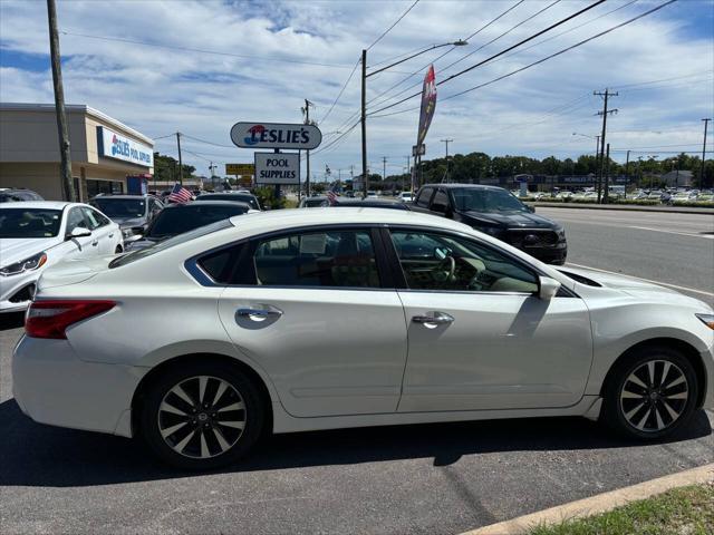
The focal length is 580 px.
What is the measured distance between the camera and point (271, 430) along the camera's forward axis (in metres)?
3.53

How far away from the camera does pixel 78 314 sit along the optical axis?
324cm

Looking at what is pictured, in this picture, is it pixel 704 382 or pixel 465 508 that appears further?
pixel 704 382

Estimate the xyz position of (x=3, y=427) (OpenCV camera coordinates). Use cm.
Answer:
(-245, 111, 400)

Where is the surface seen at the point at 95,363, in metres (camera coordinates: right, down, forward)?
(-1.46, 0.54, 3.21)

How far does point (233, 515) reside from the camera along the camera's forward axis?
301 centimetres

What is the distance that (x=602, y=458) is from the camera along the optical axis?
367cm

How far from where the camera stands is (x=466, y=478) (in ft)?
11.2

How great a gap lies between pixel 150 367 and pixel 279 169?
11926mm

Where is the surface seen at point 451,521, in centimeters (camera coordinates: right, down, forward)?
(49, 132, 299)

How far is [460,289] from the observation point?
373 cm

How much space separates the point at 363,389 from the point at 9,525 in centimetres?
196

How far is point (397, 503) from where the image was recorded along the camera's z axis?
3145 mm

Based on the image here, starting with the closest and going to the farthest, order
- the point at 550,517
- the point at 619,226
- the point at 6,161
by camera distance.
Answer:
the point at 550,517 → the point at 619,226 → the point at 6,161

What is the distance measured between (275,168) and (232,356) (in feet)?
38.9

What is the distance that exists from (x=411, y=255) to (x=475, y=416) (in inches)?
44.4

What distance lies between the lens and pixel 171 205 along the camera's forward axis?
9.66 meters

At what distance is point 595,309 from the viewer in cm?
372

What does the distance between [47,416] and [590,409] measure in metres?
3.36

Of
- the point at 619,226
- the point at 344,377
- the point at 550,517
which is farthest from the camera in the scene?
the point at 619,226

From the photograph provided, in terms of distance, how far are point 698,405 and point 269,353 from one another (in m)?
2.92

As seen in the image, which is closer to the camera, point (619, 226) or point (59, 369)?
point (59, 369)
